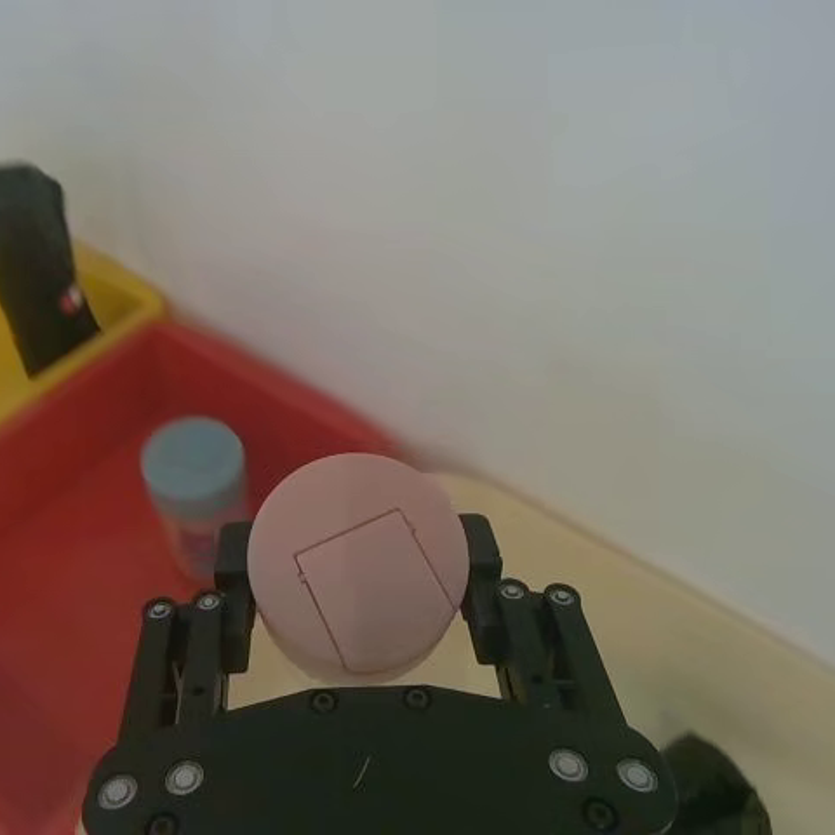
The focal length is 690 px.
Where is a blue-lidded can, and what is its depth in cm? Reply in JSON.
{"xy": [192, 461], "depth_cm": 32.5}
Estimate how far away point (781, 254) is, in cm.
20.1
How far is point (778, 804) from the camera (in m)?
0.28
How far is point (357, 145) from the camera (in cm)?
28.2
